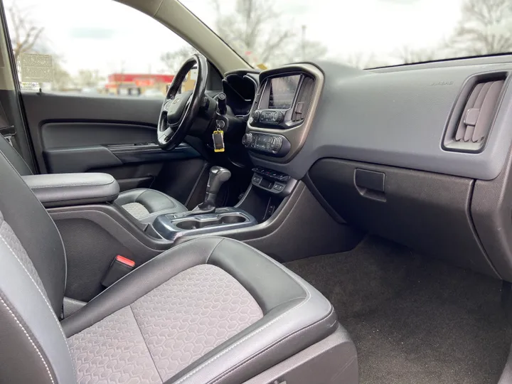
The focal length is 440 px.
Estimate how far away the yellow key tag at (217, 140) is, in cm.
193.9
